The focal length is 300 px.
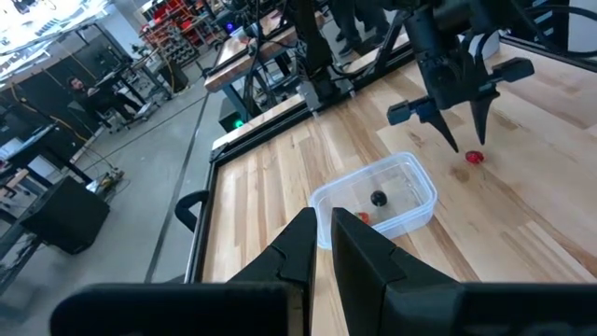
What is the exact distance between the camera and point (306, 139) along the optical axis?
2.395ft

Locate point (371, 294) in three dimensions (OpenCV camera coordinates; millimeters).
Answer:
(16, 27, 66)

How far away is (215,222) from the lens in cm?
66.7

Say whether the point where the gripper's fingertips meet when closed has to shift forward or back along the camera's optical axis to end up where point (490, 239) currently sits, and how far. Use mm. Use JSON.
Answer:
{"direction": "forward", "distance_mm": 245}

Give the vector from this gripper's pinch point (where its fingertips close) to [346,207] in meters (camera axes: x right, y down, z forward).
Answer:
(0.066, 0.042, 0.397)

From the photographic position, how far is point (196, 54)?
5.586 metres

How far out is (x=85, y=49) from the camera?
4944 millimetres

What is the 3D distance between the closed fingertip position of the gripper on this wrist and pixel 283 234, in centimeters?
3.1

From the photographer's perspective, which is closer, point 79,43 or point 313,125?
point 313,125

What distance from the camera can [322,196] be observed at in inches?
20.14

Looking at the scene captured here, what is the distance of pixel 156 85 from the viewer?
5449mm

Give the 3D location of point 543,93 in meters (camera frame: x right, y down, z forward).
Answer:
(0.382, -0.122, 0.470)

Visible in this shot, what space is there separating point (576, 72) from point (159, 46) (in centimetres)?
603.5

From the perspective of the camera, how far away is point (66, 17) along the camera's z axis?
4.875 meters

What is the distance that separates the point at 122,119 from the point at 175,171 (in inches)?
122.25

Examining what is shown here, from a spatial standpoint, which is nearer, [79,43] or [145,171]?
[145,171]

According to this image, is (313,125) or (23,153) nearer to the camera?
(313,125)

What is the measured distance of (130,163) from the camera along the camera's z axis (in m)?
4.400

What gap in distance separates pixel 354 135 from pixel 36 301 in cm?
356.3

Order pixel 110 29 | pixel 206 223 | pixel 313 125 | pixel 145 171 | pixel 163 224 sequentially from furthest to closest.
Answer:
pixel 110 29 > pixel 145 171 > pixel 163 224 > pixel 313 125 > pixel 206 223

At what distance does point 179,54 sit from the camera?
5518mm

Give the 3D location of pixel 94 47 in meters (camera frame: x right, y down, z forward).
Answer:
(-3.458, -2.080, 5.017)

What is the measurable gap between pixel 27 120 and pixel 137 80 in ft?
7.362

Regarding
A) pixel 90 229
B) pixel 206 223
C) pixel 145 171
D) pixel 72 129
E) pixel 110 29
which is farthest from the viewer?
pixel 110 29

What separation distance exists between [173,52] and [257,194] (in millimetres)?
5757

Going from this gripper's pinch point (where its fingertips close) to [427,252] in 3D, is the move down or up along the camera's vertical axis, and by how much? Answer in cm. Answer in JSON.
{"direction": "down", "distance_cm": 8.4}

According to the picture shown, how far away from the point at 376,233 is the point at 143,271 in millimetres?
2673
